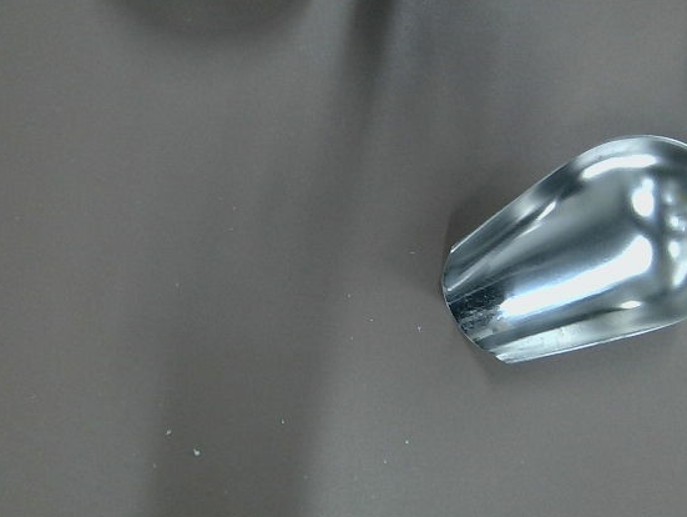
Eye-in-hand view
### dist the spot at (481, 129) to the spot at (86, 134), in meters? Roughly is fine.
0.23 meters

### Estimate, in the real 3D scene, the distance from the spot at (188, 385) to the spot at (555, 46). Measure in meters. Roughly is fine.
0.29 meters

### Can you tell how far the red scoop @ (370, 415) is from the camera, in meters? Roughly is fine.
No red scoop in view, so I can't say.

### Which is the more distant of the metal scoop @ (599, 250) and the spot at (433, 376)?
the spot at (433, 376)

